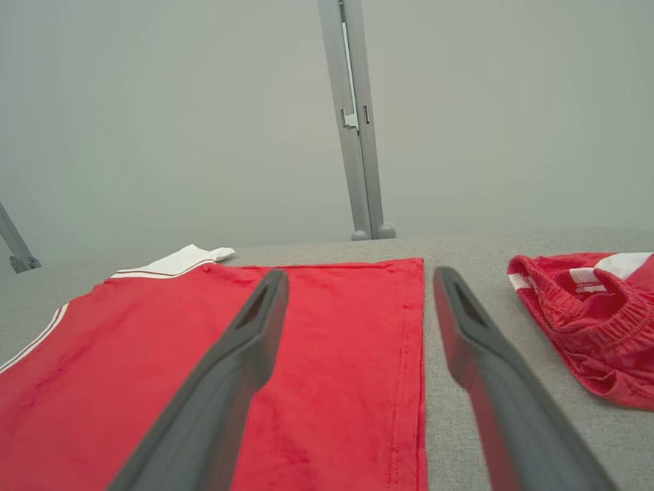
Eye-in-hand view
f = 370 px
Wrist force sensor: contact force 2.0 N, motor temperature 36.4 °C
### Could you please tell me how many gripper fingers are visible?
Two gripper fingers

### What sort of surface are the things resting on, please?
A grey, textured surface

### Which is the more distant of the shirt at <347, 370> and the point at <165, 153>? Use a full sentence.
Between the shirt at <347, 370> and the point at <165, 153>, the greater distance from the camera belongs to the point at <165, 153>.

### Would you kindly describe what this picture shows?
A gripper's two dark fingers reach over a red garment with white trim spread out flat, with a crumpled red and white garment to the right and a pale wall-like panel and metal posts behind.

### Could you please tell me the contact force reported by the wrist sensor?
2.0 N

